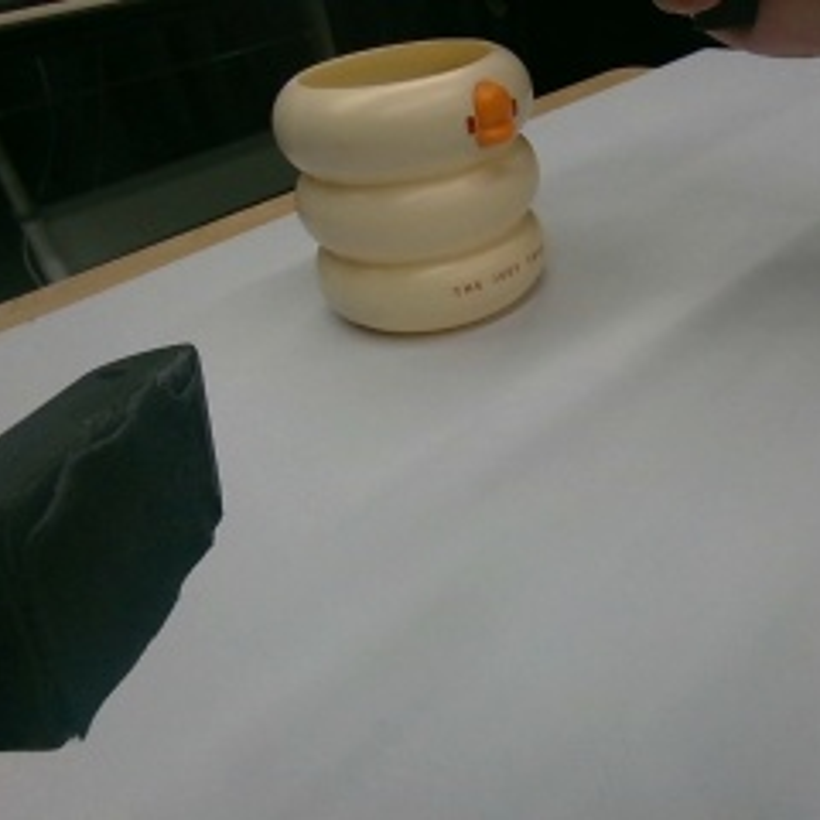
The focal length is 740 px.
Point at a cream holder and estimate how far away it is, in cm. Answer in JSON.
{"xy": [401, 117], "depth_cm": 25.6}
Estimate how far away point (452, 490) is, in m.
0.230
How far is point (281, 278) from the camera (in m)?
0.382
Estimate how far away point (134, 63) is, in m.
1.611
